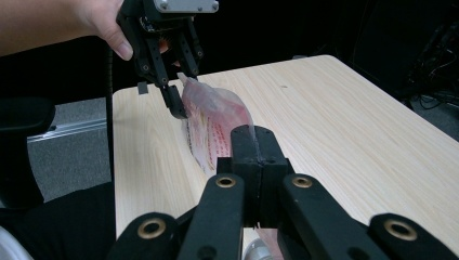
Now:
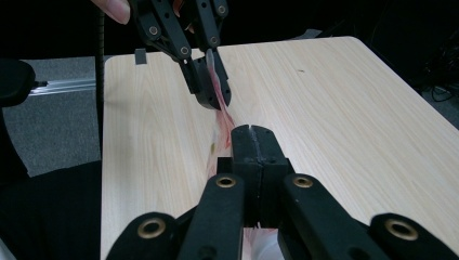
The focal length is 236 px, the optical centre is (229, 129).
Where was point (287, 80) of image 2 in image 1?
[272, 95]
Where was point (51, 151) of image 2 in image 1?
[60, 190]
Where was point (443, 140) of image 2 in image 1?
[416, 132]
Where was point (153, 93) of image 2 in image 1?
[155, 116]
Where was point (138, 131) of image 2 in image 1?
[143, 148]
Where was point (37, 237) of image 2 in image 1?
[58, 250]
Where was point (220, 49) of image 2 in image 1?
[211, 75]
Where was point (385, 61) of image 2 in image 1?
[370, 76]
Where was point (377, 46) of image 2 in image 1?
[359, 63]
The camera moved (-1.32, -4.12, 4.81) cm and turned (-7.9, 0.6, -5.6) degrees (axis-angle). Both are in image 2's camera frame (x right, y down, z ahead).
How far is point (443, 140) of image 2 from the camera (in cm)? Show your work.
Same point in image 1: (416, 132)
Lens distortion: small
With the camera's turn undone = (416, 132) rotated by (7.9, -0.6, 5.6) degrees = (413, 118)
Shift in x = 413 - 443 = -30 px
Pixels from centre = 413 - 229 = 184 px
Depth = (focal length * move right - pixels from centre * move ahead) / shift = (236 * (-1.32) - 184 * 4.81) / (-30) = (-311.52 - 885.04) / (-30) = -1196.56 / (-30) = 39.9 cm
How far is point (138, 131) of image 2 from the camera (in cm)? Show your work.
Same point in image 1: (143, 148)
Lens distortion: small
With the camera's turn undone = (143, 148) rotated by (7.9, -0.6, 5.6) degrees = (140, 107)
Shift in y = 107 - 131 = -24 px
Pixels from centre = 107 - 129 = -22 px
Depth = (focal length * move down - pixels from centre * move ahead) / shift = (236 * (-4.12) - (-22) * 4.81) / (-24) = (-972.32 - (-105.82)) / (-24) = -866.5 / (-24) = 36.1 cm
